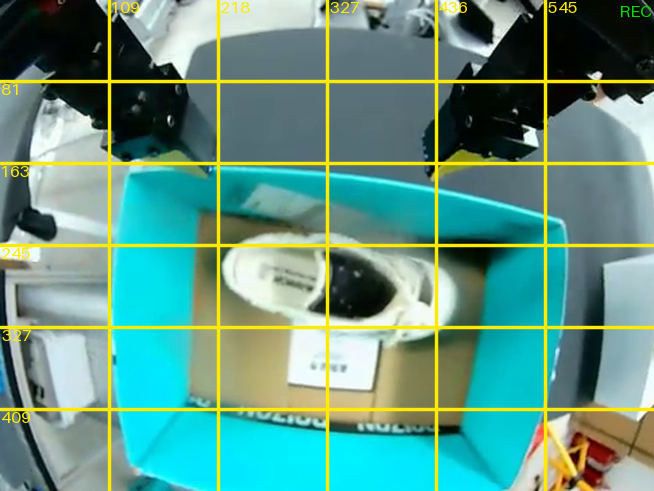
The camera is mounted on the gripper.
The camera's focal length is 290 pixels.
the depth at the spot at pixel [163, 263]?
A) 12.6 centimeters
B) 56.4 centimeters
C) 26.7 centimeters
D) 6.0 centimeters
C)

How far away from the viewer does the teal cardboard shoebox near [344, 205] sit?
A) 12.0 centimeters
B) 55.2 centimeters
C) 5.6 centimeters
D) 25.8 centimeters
D)

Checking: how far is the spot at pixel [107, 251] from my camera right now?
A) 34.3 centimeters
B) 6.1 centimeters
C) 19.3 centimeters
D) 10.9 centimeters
A)

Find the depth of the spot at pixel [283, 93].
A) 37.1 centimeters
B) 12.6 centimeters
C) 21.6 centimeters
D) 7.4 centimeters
A)

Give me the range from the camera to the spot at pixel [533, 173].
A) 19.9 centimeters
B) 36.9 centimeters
B)

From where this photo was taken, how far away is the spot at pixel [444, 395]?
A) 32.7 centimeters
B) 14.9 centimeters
A)

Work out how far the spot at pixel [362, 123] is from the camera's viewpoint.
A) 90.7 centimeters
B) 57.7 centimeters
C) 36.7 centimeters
C)

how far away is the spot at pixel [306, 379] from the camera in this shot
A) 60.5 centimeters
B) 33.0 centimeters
B)

